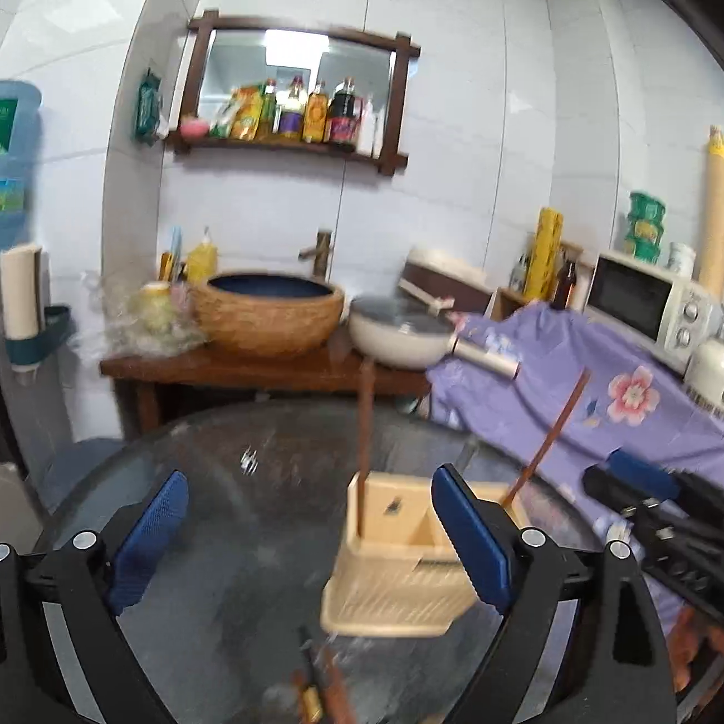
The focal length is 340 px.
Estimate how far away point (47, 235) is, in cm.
57.5
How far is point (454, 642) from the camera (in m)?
0.245
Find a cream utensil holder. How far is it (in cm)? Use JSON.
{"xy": [399, 579], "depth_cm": 20.4}
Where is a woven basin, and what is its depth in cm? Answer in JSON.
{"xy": [250, 312], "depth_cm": 70.8}
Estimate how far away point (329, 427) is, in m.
0.582
